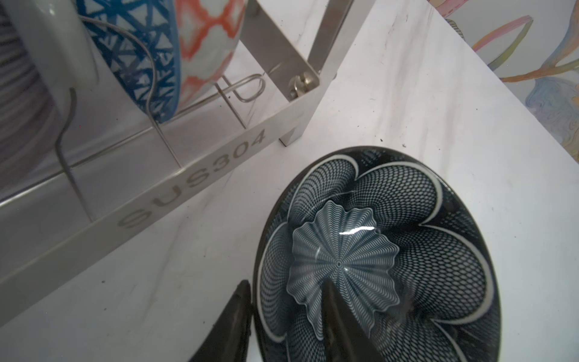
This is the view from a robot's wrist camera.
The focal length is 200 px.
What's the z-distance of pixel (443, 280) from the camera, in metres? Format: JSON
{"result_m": 0.108}

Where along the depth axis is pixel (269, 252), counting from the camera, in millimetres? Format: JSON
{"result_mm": 82}

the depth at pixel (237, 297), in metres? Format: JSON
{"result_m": 0.080}

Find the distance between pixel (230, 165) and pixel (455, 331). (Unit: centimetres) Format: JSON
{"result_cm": 13.1}

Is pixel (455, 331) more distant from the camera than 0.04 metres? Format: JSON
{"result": true}

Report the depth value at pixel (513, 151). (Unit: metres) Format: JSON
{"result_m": 0.238}

